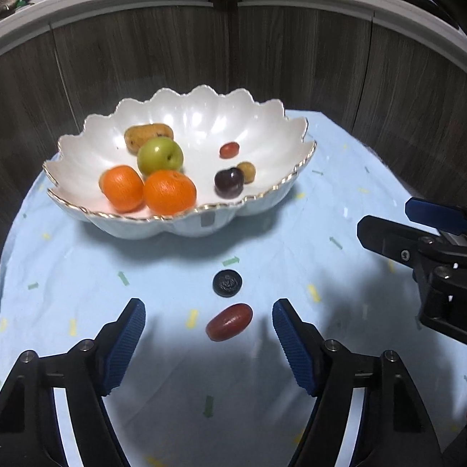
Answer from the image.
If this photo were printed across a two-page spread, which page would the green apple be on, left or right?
left
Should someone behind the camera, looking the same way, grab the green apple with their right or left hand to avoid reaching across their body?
left
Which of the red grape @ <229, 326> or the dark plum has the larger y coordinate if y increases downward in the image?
the red grape
